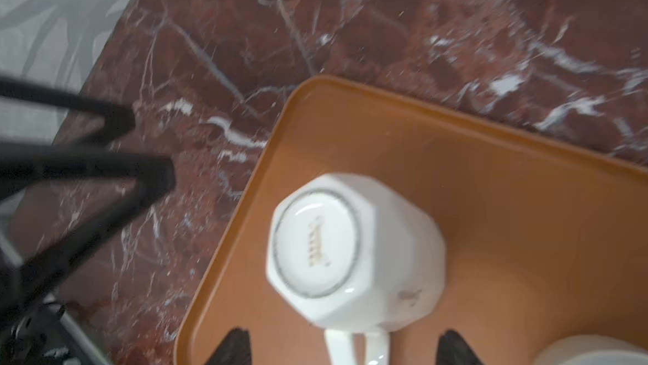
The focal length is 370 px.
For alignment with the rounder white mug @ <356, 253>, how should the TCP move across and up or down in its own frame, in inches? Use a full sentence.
To center the rounder white mug @ <356, 253> on the tool axis, the gripper moves 0.4 in to the right and 1.2 in down.

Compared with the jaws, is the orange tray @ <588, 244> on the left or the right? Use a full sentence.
The orange tray @ <588, 244> lies to the gripper's right.

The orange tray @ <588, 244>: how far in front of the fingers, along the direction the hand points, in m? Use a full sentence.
Only counting the approach direction, the orange tray @ <588, 244> is forward of the fingertip plane by 0.108 m.

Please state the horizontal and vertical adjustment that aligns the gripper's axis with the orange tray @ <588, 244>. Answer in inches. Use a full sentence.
Aligning the claw with the orange tray @ <588, 244> in gripper coordinates takes 6.0 in to the right and 2.7 in down.

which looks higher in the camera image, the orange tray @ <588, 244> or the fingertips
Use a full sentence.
The orange tray @ <588, 244> is higher in the camera image.

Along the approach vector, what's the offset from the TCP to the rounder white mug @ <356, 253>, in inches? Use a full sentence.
Projected onto the approach axis, the distance from the fingertips to the rounder white mug @ <356, 253> comes to 2.5 in.

